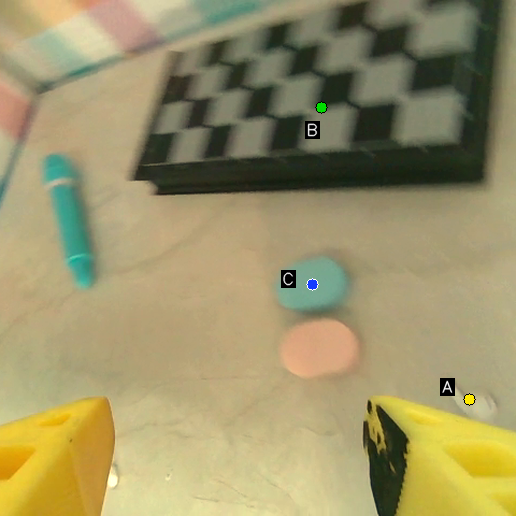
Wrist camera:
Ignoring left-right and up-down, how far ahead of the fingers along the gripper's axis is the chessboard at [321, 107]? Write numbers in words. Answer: Thirty-two centimetres.
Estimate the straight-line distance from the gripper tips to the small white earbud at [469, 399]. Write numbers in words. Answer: Twenty-five centimetres.
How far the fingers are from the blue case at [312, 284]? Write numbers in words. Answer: Twenty-five centimetres.
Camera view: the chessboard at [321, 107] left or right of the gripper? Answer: Right.
